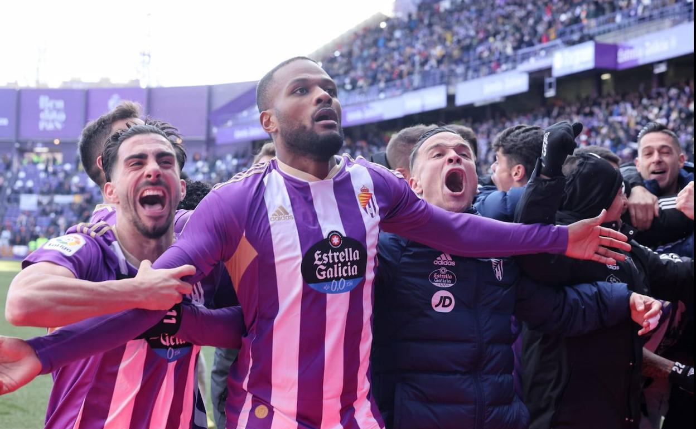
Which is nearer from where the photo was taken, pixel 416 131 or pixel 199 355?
pixel 199 355

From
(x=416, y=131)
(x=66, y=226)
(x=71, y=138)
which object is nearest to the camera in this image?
(x=416, y=131)

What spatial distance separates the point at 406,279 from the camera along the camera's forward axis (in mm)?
3229

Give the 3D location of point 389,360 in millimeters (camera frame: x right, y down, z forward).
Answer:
(201, 709, 3238)

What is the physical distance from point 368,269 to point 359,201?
30cm

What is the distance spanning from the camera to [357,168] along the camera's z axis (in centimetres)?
303

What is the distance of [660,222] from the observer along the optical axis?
438cm

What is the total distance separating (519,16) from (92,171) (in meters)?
26.6

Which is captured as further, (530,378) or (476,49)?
(476,49)

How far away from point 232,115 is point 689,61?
2672cm

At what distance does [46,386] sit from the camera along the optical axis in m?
7.43

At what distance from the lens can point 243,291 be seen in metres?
2.75

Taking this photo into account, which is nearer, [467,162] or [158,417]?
[158,417]

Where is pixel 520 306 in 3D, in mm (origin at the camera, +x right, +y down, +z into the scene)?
(889, 473, 3447)

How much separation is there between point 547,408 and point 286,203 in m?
1.90

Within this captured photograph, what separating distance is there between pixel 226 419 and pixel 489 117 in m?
27.4

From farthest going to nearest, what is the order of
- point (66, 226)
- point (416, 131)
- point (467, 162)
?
point (66, 226)
point (416, 131)
point (467, 162)

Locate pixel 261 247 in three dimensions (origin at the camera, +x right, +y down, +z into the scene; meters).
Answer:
(-0.35, 0.13, 2.67)

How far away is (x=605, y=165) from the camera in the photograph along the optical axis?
365 cm

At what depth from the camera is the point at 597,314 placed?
350 cm

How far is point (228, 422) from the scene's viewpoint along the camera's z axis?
2781 mm

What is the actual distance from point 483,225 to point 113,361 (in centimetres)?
173

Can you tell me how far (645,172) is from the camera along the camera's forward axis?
5.16m
